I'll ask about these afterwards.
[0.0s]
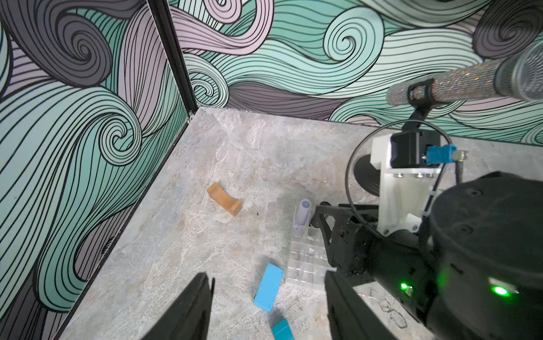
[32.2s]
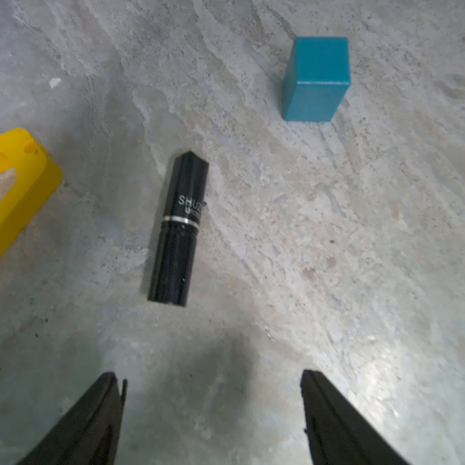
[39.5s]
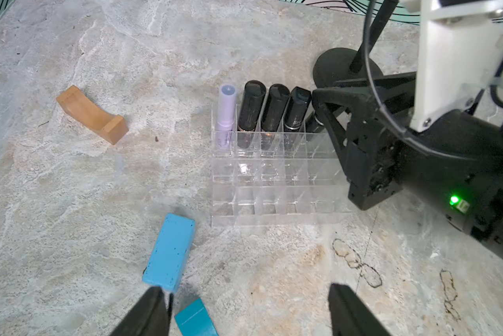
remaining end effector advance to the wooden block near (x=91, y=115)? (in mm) 224
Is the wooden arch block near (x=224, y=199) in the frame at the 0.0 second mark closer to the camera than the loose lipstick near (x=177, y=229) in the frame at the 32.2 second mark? nope
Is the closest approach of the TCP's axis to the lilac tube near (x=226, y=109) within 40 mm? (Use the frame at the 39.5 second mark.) yep
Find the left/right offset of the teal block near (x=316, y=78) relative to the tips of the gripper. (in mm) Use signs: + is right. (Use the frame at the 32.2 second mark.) +56
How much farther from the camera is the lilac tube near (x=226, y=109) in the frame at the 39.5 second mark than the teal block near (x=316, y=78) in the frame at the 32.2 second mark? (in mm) 109
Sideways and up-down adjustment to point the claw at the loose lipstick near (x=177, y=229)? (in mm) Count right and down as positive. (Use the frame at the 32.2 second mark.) (-17, -32)
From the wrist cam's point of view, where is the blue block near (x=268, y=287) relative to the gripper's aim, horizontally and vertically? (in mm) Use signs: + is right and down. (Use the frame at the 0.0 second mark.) (+1, +186)
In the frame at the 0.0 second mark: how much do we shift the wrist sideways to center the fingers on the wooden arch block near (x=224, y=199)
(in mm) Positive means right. -90
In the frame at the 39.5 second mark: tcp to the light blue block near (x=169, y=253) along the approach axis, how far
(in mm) 105
